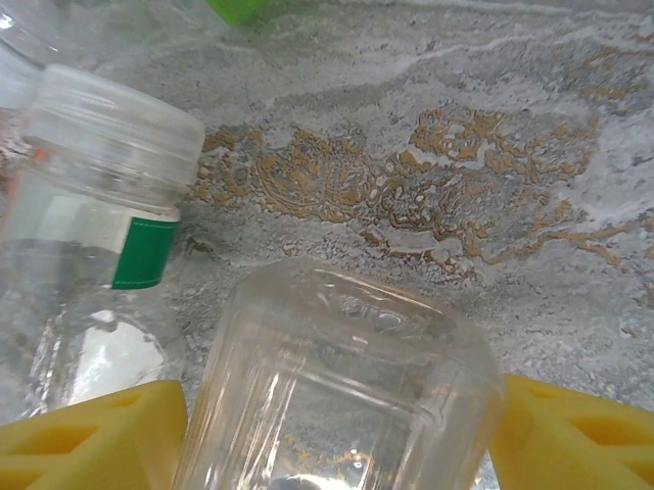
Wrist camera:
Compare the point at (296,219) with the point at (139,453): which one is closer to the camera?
The point at (139,453), by the look of it.
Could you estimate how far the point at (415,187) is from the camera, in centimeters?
About 11.9 cm.
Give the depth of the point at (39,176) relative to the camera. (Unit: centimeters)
Looks like 9.4 cm.
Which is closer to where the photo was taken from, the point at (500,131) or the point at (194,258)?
Should be the point at (500,131).
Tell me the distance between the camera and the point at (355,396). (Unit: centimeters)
12.9 cm or so.
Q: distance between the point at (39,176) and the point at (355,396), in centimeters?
They're about 10.8 cm apart.
